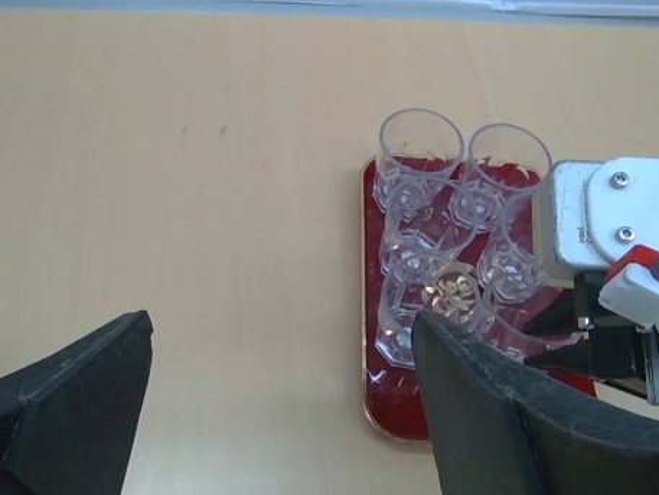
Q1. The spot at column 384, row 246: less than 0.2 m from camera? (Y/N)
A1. N.

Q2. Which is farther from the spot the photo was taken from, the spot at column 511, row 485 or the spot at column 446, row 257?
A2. spot at column 446, row 257

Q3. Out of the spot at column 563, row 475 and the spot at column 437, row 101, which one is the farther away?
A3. spot at column 437, row 101

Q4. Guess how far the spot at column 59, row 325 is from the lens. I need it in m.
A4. 0.385

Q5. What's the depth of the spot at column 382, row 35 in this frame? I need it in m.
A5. 0.579

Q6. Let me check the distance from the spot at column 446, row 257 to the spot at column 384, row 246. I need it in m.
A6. 0.049

